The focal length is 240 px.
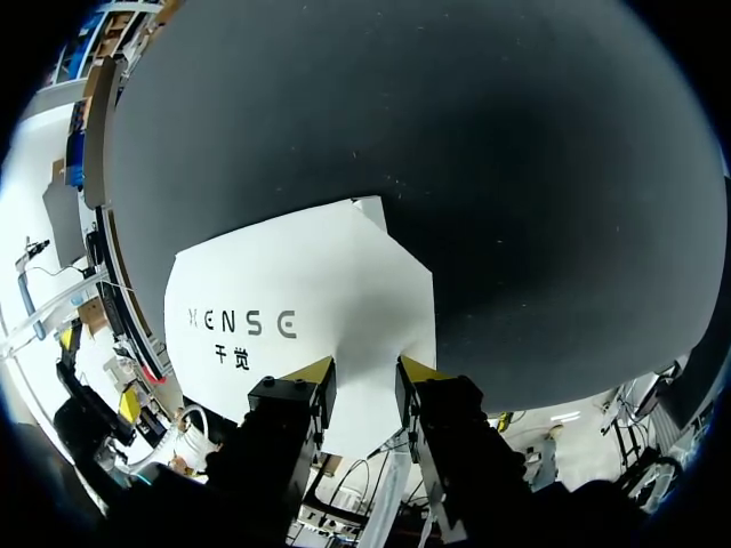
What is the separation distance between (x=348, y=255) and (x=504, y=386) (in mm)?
169

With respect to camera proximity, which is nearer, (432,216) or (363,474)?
(432,216)

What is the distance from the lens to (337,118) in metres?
0.136

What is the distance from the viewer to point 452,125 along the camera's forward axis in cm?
11.7

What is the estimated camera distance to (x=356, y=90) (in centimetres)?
12.5

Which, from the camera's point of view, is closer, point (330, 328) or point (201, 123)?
point (330, 328)

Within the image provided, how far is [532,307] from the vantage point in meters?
0.138

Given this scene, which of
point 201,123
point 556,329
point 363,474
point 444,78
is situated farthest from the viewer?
point 363,474

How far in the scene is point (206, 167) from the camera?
186mm

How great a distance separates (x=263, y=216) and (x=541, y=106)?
8.71 inches

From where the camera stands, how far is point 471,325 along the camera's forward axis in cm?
15.8

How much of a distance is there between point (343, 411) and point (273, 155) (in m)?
0.189

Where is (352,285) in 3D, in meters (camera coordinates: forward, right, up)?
(0.133, -0.009, -0.006)

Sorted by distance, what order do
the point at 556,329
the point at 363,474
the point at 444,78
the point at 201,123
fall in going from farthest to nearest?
the point at 363,474 → the point at 201,123 → the point at 556,329 → the point at 444,78

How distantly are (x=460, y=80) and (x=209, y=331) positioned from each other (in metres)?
0.273

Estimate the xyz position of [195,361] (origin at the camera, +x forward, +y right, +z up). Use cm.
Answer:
(19.2, -18.0, -9.0)

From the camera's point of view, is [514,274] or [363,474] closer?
[514,274]

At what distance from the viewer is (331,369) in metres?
0.109

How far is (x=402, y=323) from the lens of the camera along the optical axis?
0.129m

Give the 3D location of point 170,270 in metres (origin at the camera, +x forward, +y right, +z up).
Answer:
(0.272, -0.298, 0.007)

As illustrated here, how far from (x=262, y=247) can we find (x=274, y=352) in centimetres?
7.0

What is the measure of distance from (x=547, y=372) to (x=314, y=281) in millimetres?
198

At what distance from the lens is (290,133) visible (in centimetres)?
14.9
